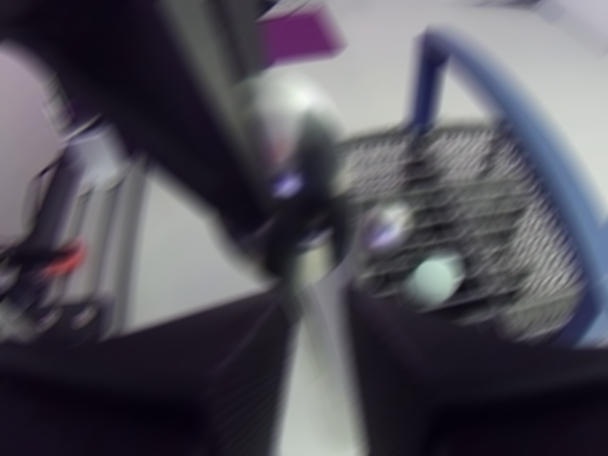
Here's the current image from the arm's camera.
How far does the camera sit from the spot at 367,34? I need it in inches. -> Estimated at 27.7 in.
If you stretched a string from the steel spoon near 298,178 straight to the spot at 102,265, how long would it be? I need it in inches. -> Best guess: 13.4 in.
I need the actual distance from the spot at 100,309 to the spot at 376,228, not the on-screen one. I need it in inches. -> Just about 9.5 in.
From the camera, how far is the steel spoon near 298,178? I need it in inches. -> It's about 2.9 in away.
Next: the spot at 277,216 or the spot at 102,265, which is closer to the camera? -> Closer: the spot at 277,216
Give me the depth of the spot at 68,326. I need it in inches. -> About 11.8 in from the camera.
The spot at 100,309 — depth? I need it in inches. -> The camera is 12.3 in from the spot at 100,309.
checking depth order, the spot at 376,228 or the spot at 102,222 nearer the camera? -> The spot at 376,228, by the look of it.
